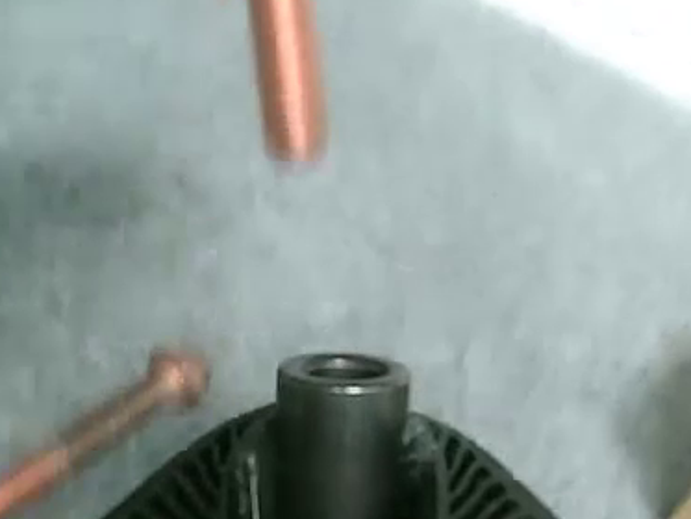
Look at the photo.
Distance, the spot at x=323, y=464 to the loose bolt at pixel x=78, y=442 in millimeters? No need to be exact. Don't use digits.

one hundred thirty-eight millimetres

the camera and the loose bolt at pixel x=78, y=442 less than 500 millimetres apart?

yes

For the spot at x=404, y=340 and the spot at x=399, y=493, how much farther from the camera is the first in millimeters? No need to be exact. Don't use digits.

one hundred sixty-nine millimetres

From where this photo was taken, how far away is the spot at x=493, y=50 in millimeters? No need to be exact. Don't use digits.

four hundred fifty-seven millimetres

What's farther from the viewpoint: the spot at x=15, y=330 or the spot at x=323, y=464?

the spot at x=15, y=330

